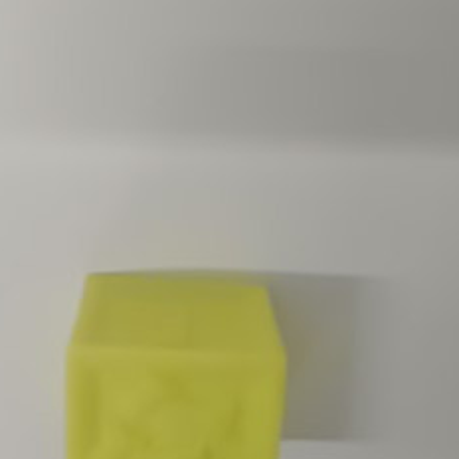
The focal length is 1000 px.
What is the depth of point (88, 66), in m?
0.279
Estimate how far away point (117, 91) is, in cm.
28.1
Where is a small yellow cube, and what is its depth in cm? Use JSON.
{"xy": [177, 359], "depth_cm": 24.7}
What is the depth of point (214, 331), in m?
0.261
